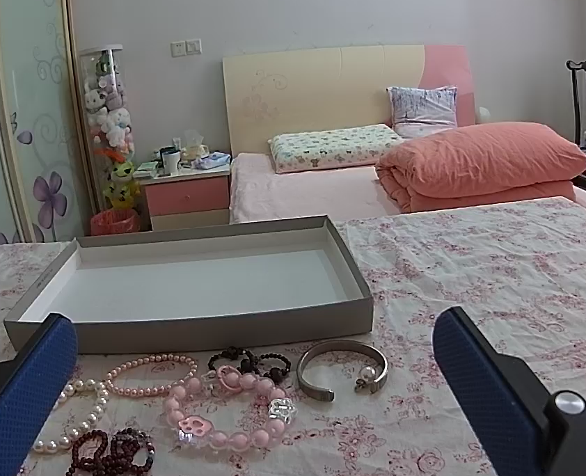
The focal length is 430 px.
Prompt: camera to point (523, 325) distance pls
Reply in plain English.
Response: Estimated at 0.33 m.

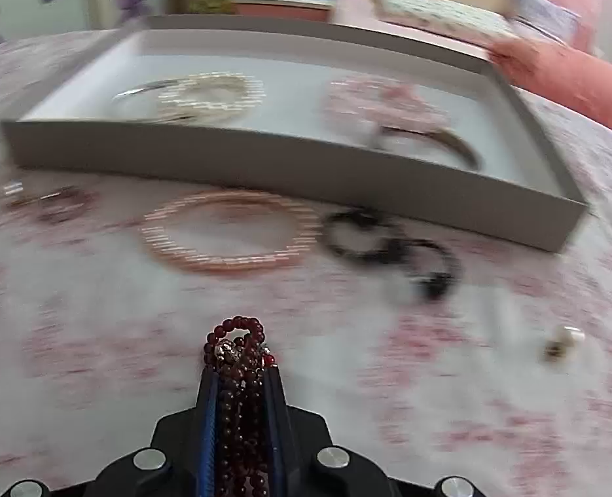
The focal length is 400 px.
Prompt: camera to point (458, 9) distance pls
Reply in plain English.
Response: Estimated at 1.59 m.

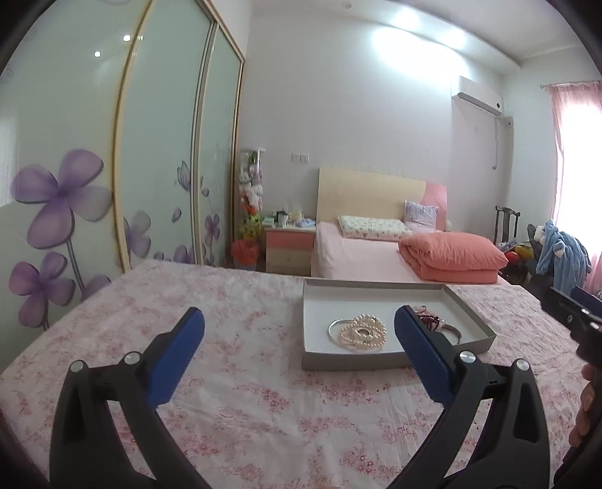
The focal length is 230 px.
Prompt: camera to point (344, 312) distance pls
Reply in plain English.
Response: Estimated at 0.40 m.

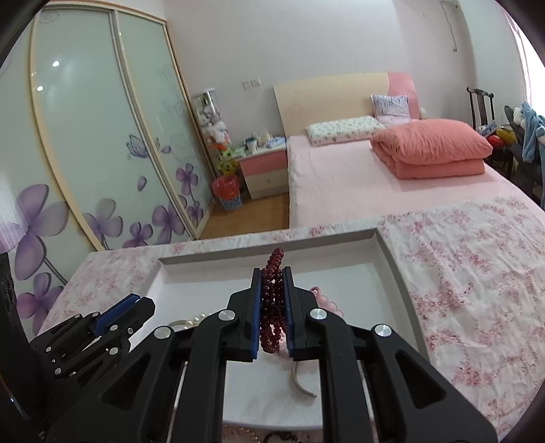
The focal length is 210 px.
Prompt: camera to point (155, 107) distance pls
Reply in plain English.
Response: Estimated at 1.34 m.

